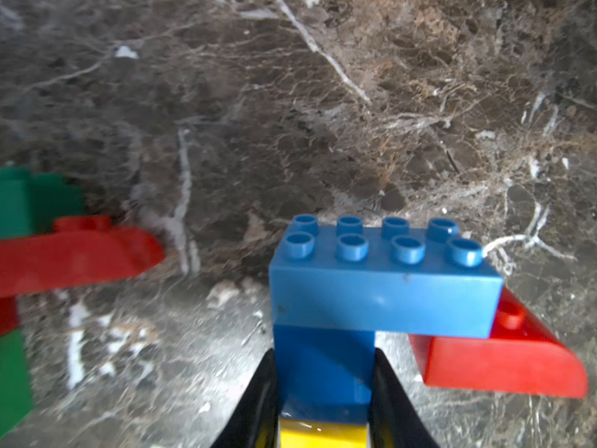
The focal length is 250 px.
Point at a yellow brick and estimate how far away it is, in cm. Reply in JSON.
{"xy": [300, 434], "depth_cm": 8.6}
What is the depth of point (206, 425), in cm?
13.7
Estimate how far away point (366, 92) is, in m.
0.152
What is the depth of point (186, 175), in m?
0.131
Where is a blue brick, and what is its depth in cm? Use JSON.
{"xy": [325, 360], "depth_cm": 7.8}
